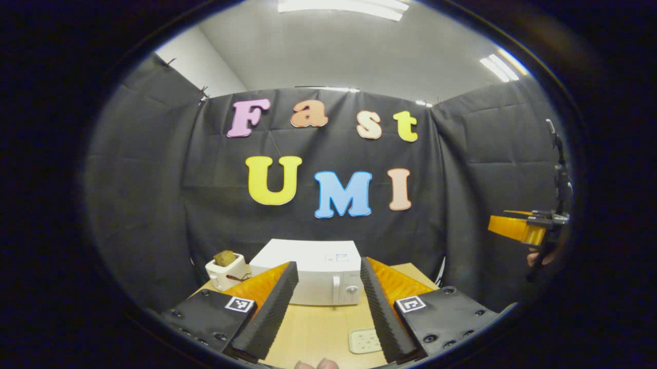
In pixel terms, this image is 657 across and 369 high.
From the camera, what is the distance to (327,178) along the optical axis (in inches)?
40.23

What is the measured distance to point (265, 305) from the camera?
0.065 metres

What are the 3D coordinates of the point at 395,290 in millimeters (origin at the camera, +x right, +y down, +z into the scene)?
(42, 74, 79)

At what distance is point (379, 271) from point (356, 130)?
1.085 metres

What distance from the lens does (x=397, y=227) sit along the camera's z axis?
1.076 m

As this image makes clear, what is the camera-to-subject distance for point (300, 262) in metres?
0.548

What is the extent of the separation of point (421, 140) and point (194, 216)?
1763 mm

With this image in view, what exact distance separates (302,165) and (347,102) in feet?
2.076

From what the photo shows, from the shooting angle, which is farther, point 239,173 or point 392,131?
point 392,131

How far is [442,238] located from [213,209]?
163.7 cm

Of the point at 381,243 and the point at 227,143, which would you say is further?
the point at 381,243

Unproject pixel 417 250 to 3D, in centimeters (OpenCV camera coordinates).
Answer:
(69.0, 55.0, 106.5)

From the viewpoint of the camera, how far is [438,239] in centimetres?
102.9

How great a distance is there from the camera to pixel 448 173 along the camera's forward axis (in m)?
0.959

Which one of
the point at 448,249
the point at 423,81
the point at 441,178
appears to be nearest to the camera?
the point at 448,249

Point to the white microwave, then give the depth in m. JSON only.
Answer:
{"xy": [318, 279], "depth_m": 0.509}

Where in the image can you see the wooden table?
(313, 327)

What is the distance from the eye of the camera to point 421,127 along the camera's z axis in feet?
3.638

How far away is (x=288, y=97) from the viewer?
3.331ft
